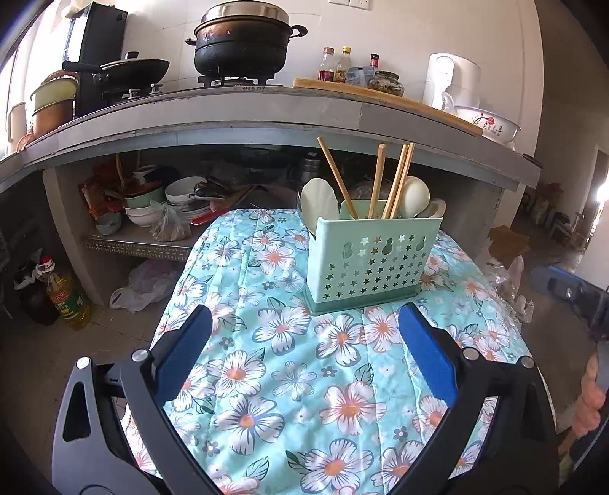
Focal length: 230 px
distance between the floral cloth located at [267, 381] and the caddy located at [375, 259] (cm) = 20
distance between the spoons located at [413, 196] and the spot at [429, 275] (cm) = 17
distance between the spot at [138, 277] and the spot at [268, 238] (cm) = 85
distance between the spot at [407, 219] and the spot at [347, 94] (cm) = 25
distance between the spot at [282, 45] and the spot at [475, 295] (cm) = 76
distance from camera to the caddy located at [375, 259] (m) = 0.29
